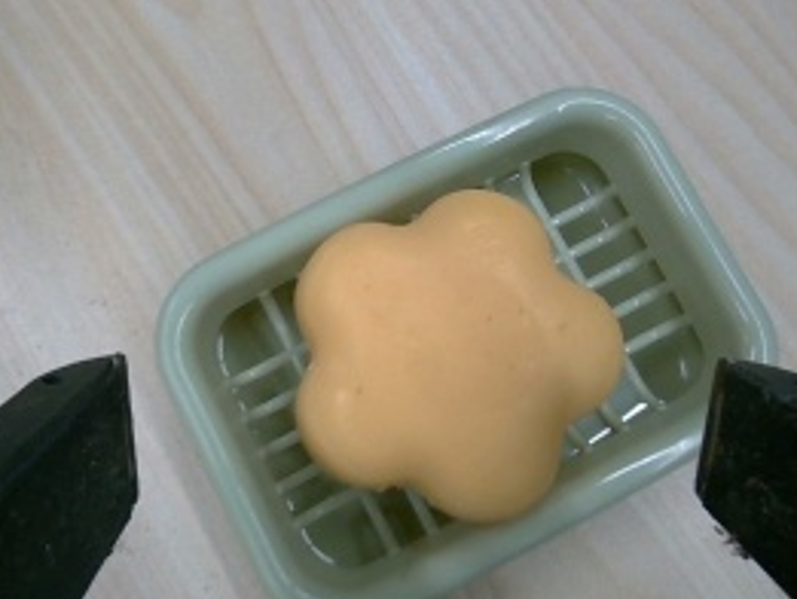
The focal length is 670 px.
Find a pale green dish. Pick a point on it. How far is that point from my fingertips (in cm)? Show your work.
Where the fingertips would meet: at (411, 383), depth ≈ 11.2 cm
Pale green dish: at (218, 307), depth ≈ 14.4 cm
Ahead = object depth − fingertip depth = 14.4 − 11.2 = 3.2 cm
Right of the fingertips ≈ -3.9 cm
Down from the fingertips ≈ -1.5 cm
Straight-line distance = √(ahead² + right² + down²) = √(3.2² + (-3.9)² + (-1.5)²) = 5.3 cm
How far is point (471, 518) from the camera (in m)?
0.123
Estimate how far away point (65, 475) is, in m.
0.074
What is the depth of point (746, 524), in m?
0.085
